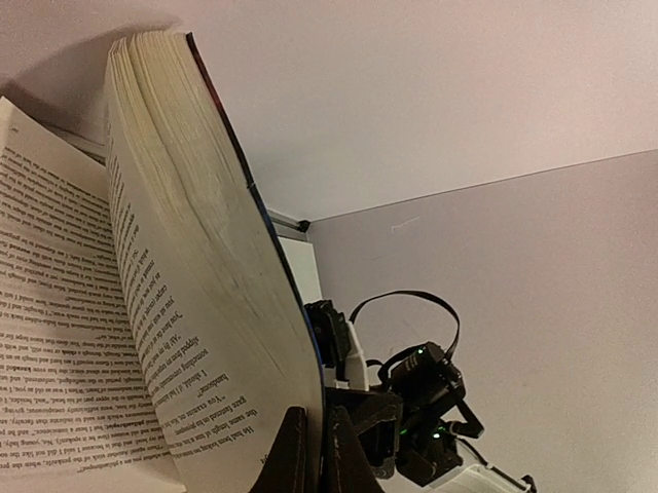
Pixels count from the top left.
Prompt: Which one's nearer, the point at (525, 318) or the point at (336, 27)?
1) the point at (336, 27) 2) the point at (525, 318)
Response: 1) the point at (336, 27)

Prompt: The point at (619, 154): less than 26 cm from camera?
1) Yes 2) No
Response: 2) No

Prompt: Does the point at (478, 95) lie beyond 57 cm of the camera?
1) Yes 2) No
Response: 2) No

